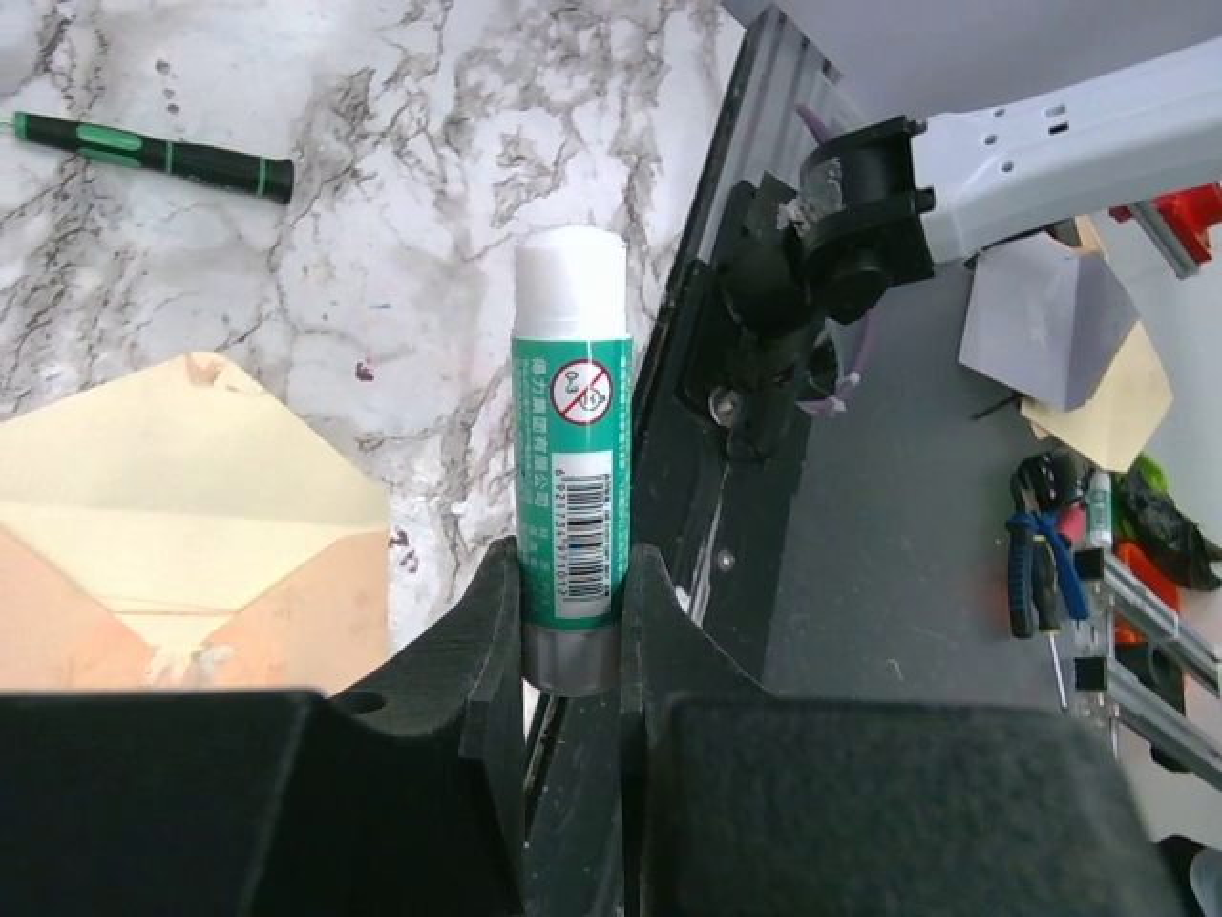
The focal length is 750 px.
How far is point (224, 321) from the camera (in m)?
0.315
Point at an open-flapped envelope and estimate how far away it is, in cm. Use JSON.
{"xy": [193, 543], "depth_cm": 28.8}
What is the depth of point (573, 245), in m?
0.110
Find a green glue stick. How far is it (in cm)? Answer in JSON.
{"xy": [569, 297], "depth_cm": 11.1}
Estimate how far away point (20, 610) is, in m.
0.252
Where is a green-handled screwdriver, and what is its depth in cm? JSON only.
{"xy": [214, 167], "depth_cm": 31.4}
